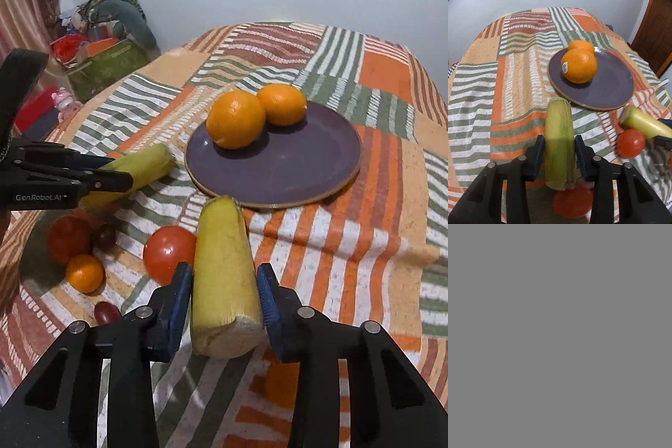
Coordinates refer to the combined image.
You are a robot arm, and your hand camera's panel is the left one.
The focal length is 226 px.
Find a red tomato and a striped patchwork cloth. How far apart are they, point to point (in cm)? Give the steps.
Red tomato: at (169, 253), depth ≈ 14.4 cm
Striped patchwork cloth: at (375, 229), depth ≈ 14.2 cm
Difference across the image ≈ 15.1 cm
Depth difference = 14.4 - 14.2 = 0.2 cm
Total distance = √(difference across the image² + depth difference²) = √(15.1² + 0.2²) = 15.1 cm
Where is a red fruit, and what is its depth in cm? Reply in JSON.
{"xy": [68, 240], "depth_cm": 16.5}
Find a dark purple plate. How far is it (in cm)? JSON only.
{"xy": [283, 163], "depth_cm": 21.7}
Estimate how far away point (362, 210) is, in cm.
17.3
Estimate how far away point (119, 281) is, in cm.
16.7
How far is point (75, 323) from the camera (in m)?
0.065
